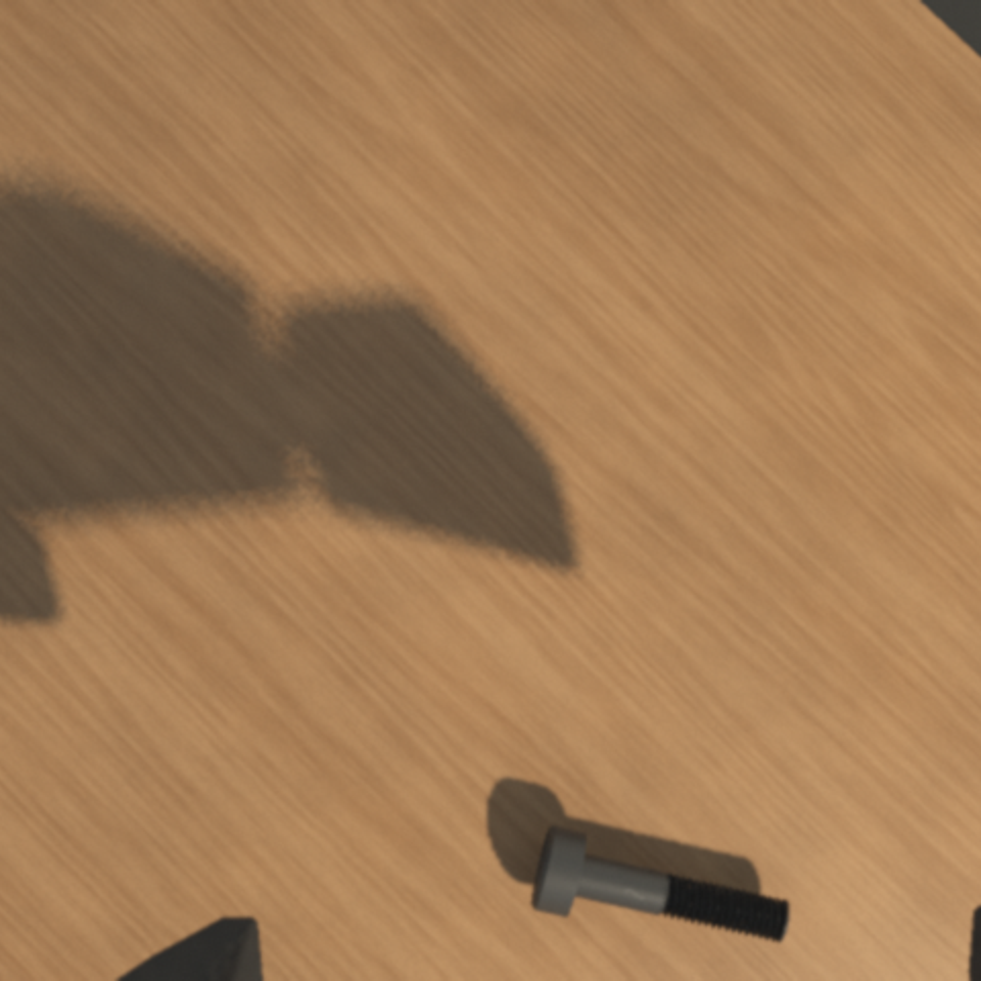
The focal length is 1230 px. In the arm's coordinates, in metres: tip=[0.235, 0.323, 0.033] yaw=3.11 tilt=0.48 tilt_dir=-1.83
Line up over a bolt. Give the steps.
Bolt: at (646, 890)
Where the gripper would land: (576, 895)
Gap right in the picture ~ 0.013 m
Gap up in the picture ~ 0.000 m
Picture right, in the arm's axes = (cos(yaw), sin(yaw)) = (cos(3.11), sin(3.11)) = (-1.000, 0.032)
Picture up, in the arm's axes = (-sin(yaw), cos(yaw)) = (-0.032, -1.000)
Move = gap right * picture right + gap up * picture up = 0.013 * (-1.000, 0.032) + 0.000 * (-0.032, -1.000) = (-0.013, 0.000) m
New position = tip + move = (0.235, 0.323) + (-0.013, 0.000) = (0.222, 0.323) m
Length of the move = sqrt((-0.013)**2 + 0.000**2) = 0.013 m
Lined up already (within 0.02 m)? 0.013 < 0.02, so yes
